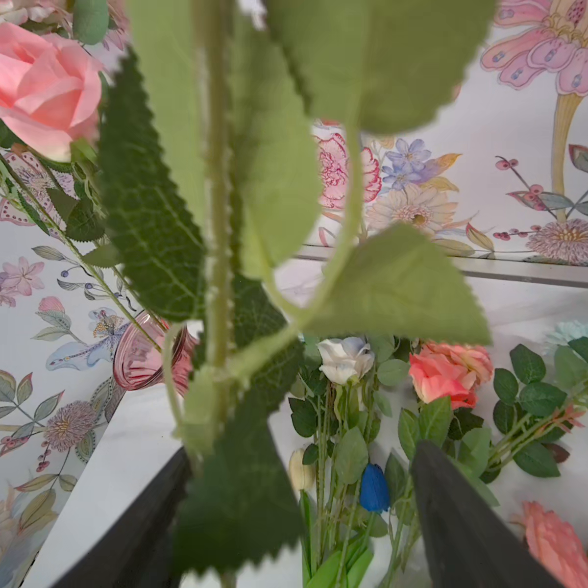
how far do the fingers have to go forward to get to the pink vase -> Approximately 0.233 m.
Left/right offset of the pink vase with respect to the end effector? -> Left 0.189 m.
